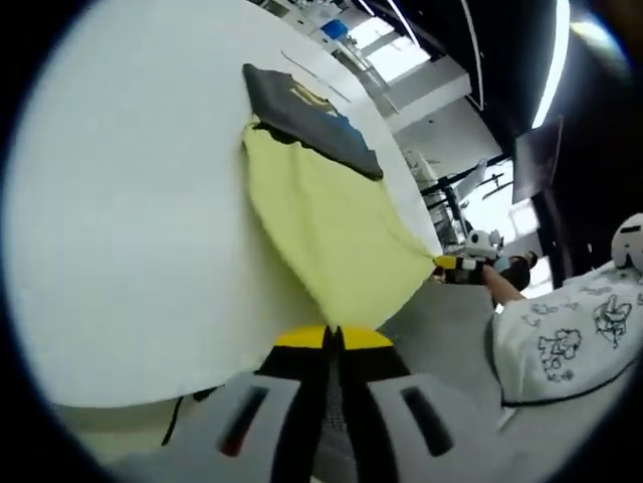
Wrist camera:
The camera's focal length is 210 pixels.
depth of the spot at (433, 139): 4383 mm
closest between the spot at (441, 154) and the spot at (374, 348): the spot at (374, 348)
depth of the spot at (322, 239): 192 mm
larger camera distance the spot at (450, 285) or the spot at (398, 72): the spot at (398, 72)
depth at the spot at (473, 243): 429 mm
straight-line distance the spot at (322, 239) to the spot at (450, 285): 345 mm
